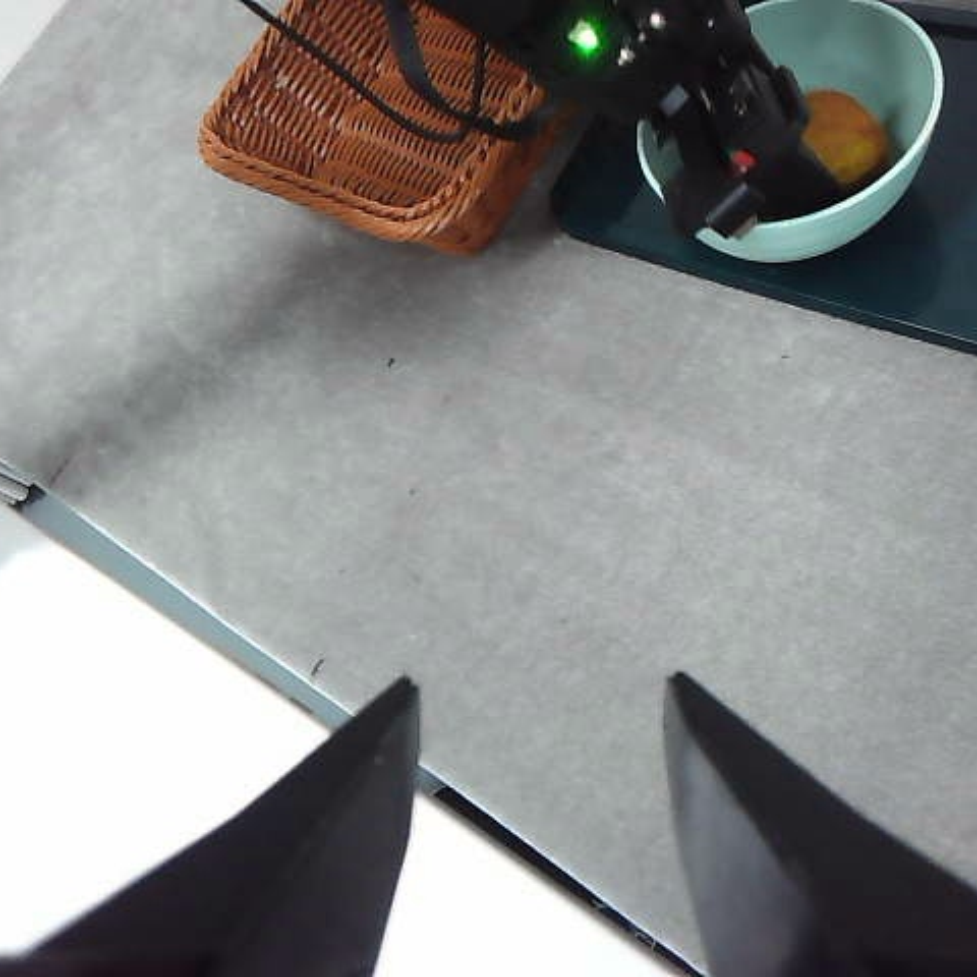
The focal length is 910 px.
Would nudging the camera rightward bring the bowl near (x=861, y=49) closer to the middle of the view?
[A] yes [B] no
[A] yes
Where should a robot be, left or right of the brown fruit near (x=849, y=141), to pull it away from the side edge of the picture it's nearest?
[A] left [B] right
[A] left
Does moving the brown fruit near (x=849, y=141) to the image centre require increasing its x-coordinate?
[A] yes [B] no
[B] no
